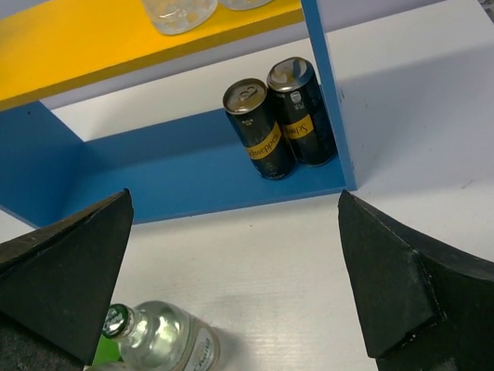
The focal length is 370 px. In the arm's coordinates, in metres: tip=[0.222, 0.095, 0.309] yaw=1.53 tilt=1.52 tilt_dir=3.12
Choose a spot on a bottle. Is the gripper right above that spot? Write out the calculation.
Bottle: at (165, 342)
Going straight down, the gripper lands at: (345, 342)
Offset right in the picture ≈ -0.144 m
Offset up in the picture ≈ -0.012 m
Picture right, in the arm's axes = (cos(yaw), sin(yaw)) = (cos(1.53), sin(1.53)) = (0.041, 0.999)
Picture up, in the arm's axes = (-sin(yaw), cos(yaw)) = (-0.999, 0.041)
Move = offset right · picture right + offset up · picture up = -0.144 · (0.041, 0.999) + (-0.012) · (-0.999, 0.041) = (0.006, -0.144) m
Target = tip + move = (0.222, 0.095) + (0.006, -0.144) = (0.228, -0.049) m
Length of the move = √(0.006² + (-0.144)²) = 0.144 m
Lined up (within 0.02 m)? 0.144 ≥ 0.02, so no
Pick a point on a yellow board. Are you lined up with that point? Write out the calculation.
Yellow board: at (88, 35)
Going straight down, the gripper lands at: (345, 342)
Offset right in the picture ≈ -0.183 m
Offset up in the picture ≈ 0.251 m
Picture right, in the arm's axes = (cos(yaw), sin(yaw)) = (cos(1.53), sin(1.53)) = (0.041, 0.999)
Picture up, in the arm's axes = (-sin(yaw), cos(yaw)) = (-0.999, 0.041)
Move = offset right · picture right + offset up · picture up = -0.183 · (0.041, 0.999) + 0.251 · (-0.999, 0.041) = (-0.258, -0.173) m
Target = tip + move = (0.222, 0.095) + (-0.258, -0.173) = (-0.036, -0.078) m
Length of the move = √((-0.258)² + (-0.173)²) = 0.311 m
Lined up (within 0.02 m)? 0.311 ≥ 0.02, so no
